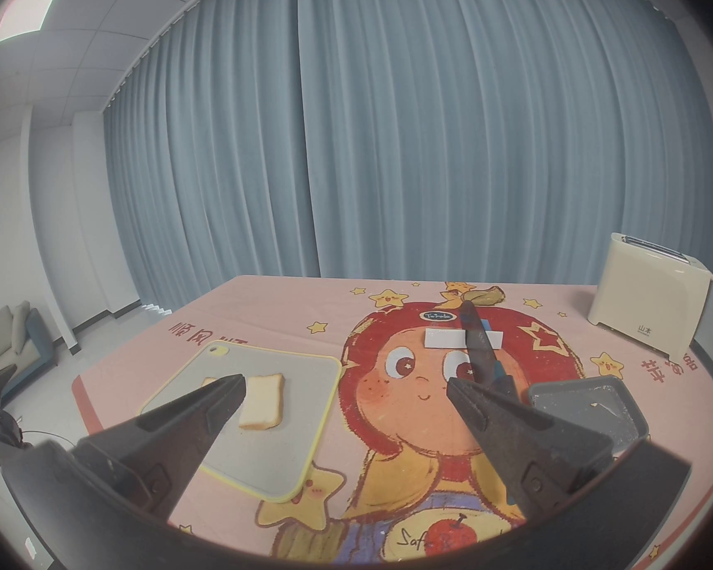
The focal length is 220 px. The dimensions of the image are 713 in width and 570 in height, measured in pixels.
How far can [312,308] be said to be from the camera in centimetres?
45.3

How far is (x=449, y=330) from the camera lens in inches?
11.88

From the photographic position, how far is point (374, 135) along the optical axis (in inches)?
33.61

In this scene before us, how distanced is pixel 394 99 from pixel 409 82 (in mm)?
110

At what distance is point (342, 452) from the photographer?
0.180m

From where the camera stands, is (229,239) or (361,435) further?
(229,239)

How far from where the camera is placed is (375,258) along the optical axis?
1.088 m

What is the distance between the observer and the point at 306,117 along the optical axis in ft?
2.680

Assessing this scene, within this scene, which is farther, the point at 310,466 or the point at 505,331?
the point at 505,331

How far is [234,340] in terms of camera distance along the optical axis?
0.356 meters

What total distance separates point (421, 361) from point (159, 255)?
2.517 m

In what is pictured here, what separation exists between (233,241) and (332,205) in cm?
77.6

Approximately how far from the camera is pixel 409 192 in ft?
2.930

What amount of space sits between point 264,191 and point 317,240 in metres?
0.417

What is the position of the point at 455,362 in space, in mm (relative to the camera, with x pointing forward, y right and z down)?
(276, 137, 108)

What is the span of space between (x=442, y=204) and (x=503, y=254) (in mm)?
376

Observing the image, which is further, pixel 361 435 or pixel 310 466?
pixel 361 435

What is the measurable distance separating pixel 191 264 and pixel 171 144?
990mm

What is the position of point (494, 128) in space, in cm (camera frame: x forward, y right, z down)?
(67.0, 58.1, -63.7)

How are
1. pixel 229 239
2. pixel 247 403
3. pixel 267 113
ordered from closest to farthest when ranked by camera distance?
1. pixel 247 403
2. pixel 267 113
3. pixel 229 239

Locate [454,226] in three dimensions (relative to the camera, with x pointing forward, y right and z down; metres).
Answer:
(0.897, 0.440, -0.260)

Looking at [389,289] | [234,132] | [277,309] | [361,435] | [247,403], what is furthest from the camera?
[234,132]

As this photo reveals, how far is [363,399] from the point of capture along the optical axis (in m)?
0.239
